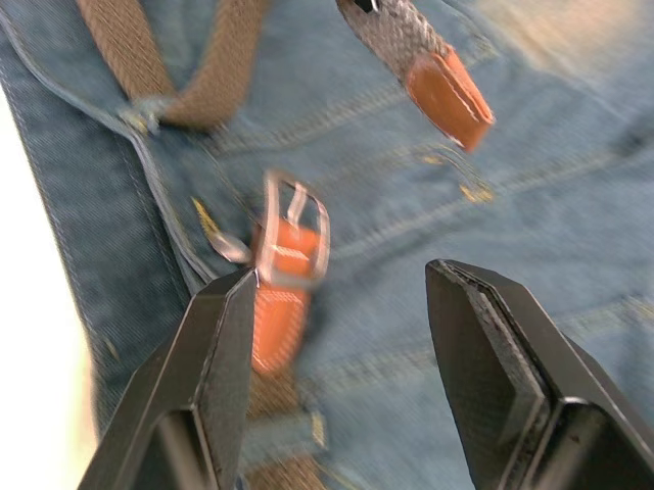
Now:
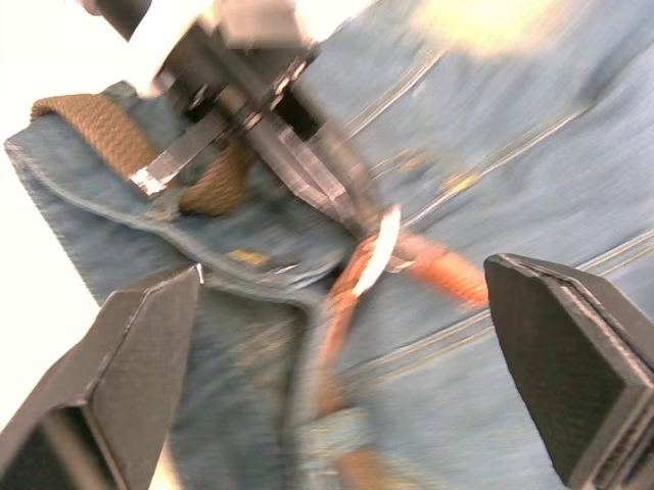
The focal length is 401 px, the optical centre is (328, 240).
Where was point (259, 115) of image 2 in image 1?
moved
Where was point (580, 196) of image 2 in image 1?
[586, 246]
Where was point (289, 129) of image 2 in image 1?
moved
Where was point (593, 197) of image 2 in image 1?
[597, 251]
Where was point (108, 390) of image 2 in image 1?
on the gripper
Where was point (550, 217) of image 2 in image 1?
[551, 259]
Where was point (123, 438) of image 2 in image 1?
on the gripper
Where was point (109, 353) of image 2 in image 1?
on the gripper
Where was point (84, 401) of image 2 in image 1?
on the gripper
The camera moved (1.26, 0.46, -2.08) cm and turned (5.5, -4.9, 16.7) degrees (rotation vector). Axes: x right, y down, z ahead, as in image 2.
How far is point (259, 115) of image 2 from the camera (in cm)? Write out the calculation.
Match in image 1: it moved, so can't triangulate
Depth by eye: about 15.0 cm
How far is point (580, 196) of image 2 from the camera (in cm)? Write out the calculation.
Match in image 1: (586, 246)
Lens distortion: small
With the camera's turn undone = (586, 246) rotated by (-5.5, 4.9, -16.7) degrees = (632, 202)
Disparity in x = 632 - 580 = 52 px
Pixels from centre = 632 - 328 = 304 px
Depth = (focal length * move right - pixels from centre * move ahead) / disparity = (401 * 1.26 - 304 * (-2.08)) / 52 = (505.26 - (-632.32)) / 52 = 1137.58 / 52 = 21.9 cm
